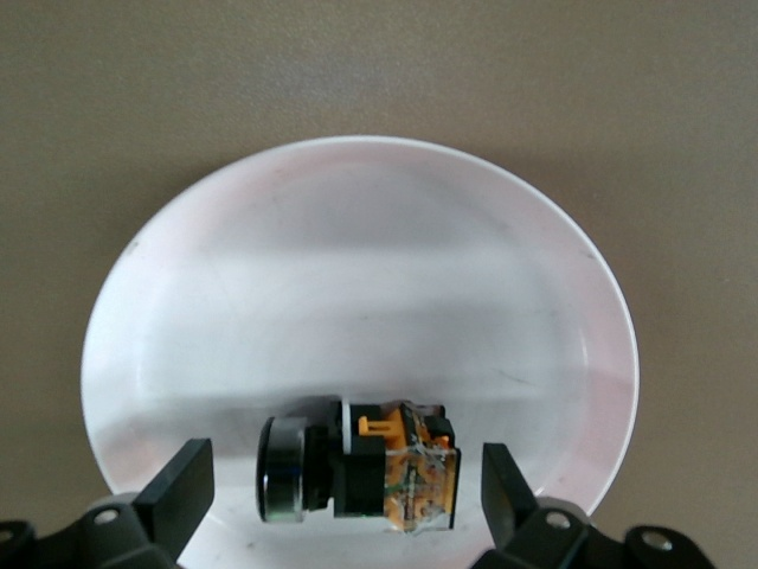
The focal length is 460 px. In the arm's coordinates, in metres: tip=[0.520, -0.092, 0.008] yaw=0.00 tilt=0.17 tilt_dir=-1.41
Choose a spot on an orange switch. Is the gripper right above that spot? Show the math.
Orange switch: pixel (368, 474)
Going straight down, the gripper lands at: (351, 453)
Error right in the image ≈ 0.006 m
Error up in the image ≈ 0.004 m
Image right, in the arm's axes = (cos(yaw), sin(yaw)) = (cos(0.00), sin(0.00)) = (1.000, 0.000)
Image up, in the arm's axes = (-sin(yaw), cos(yaw)) = (0.000, 1.000)
Move = error right * image right + error up * image up = 0.006 * (1.000, 0.000) + 0.004 * (0.000, 1.000) = (0.006, 0.004) m
Target = tip + move = (0.520, -0.092) + (0.006, 0.004) = (0.526, -0.088) m
Length of the move = sqrt(0.006^2 + 0.004^2) = 0.007 m
Lined up (within 0.02 m)? 0.007 < 0.02, so yes
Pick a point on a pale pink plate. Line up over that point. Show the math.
Pale pink plate: pixel (355, 273)
Going straight down, the gripper lands at: (351, 453)
Error right in the image ≈ 0.003 m
Error up in the image ≈ 0.064 m
Image right, in the arm's axes = (cos(yaw), sin(yaw)) = (cos(0.00), sin(0.00)) = (1.000, 0.000)
Image up, in the arm's axes = (-sin(yaw), cos(yaw)) = (0.000, 1.000)
Move = error right * image right + error up * image up = 0.003 * (1.000, 0.000) + 0.064 * (0.000, 1.000) = (0.003, 0.064) m
Target = tip + move = (0.520, -0.092) + (0.003, 0.064) = (0.523, -0.028) m
Length of the move = sqrt(0.003^2 + 0.064^2) = 0.064 m
Lined up to begin with (within 0.02 m)? 0.064 >= 0.02, so no
